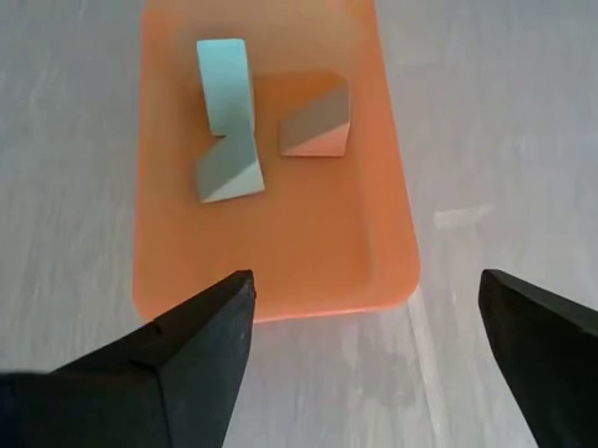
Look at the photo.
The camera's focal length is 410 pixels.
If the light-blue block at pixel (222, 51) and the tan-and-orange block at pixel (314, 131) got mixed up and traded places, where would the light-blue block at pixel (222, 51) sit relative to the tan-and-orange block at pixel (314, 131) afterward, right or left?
Right
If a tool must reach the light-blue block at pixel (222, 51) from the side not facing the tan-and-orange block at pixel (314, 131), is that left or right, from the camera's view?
Left
